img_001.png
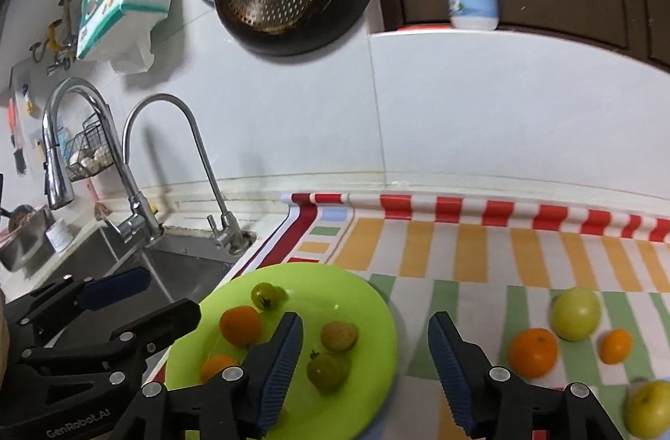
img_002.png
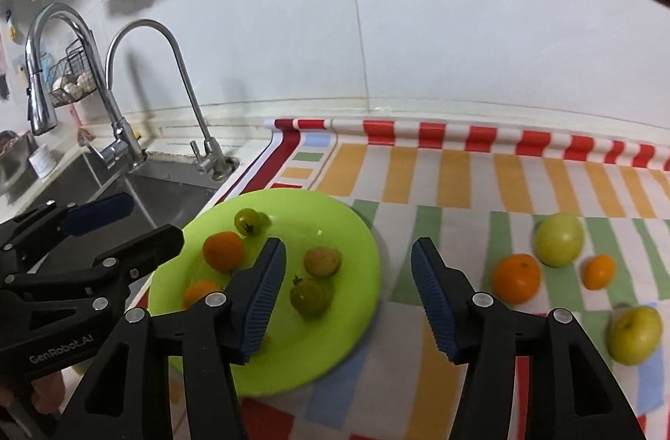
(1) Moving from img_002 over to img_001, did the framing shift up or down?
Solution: Up.
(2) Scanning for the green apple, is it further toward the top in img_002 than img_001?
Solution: Yes.
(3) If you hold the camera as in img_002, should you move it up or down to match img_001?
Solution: Up.
